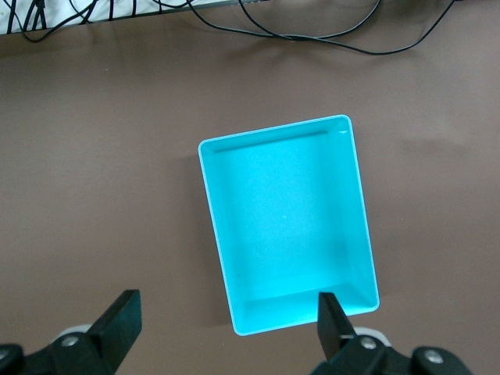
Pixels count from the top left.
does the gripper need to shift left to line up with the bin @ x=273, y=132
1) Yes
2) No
2) No
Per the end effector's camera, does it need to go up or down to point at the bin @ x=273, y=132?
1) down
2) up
2) up
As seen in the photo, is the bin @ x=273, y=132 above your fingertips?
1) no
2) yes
2) yes
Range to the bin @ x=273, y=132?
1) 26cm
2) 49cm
2) 49cm
